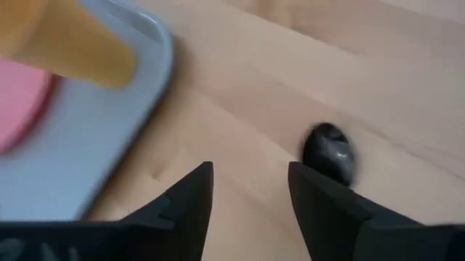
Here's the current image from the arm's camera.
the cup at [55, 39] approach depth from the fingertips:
4.0 inches.
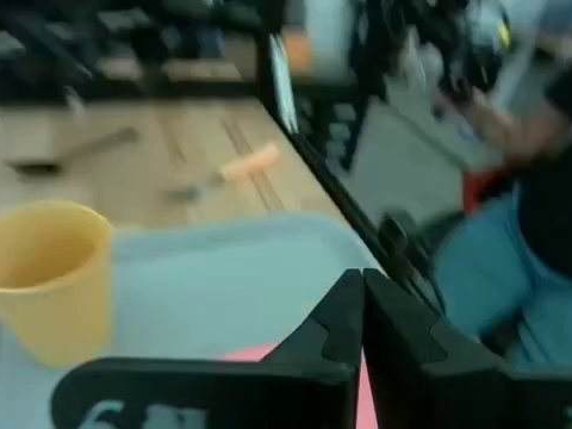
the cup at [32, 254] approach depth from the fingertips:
5.8 inches.
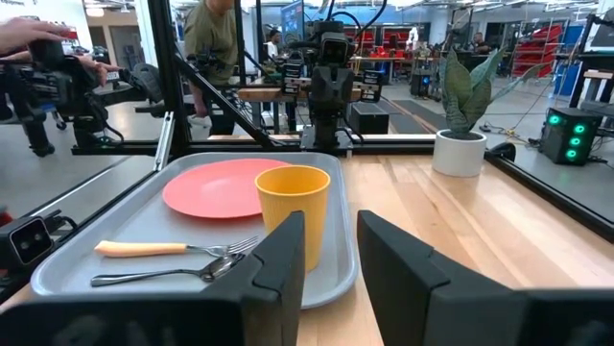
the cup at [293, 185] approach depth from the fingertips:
9.8 inches.
